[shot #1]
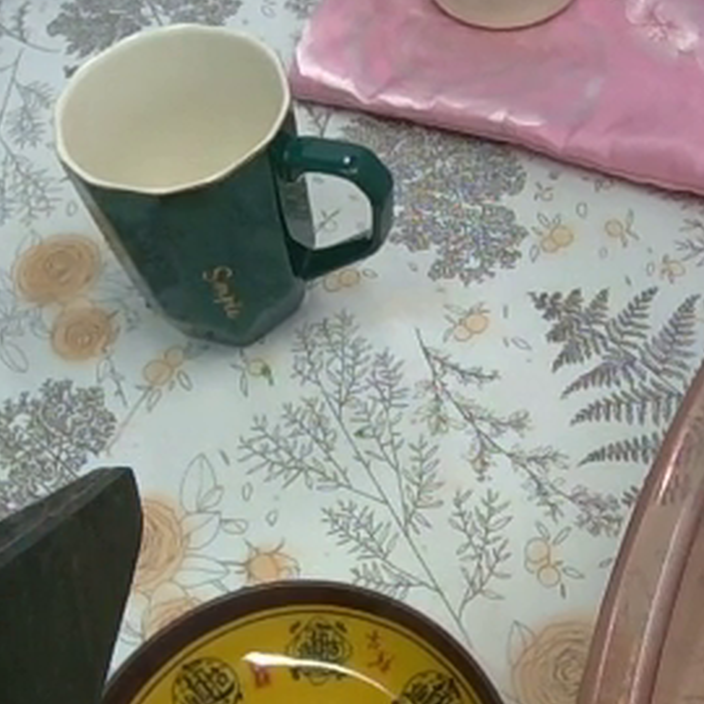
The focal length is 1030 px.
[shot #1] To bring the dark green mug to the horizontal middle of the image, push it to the right.
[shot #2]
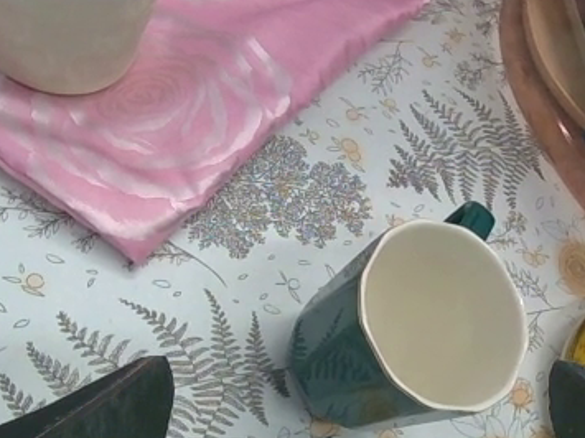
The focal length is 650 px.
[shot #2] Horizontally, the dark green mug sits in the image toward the right.
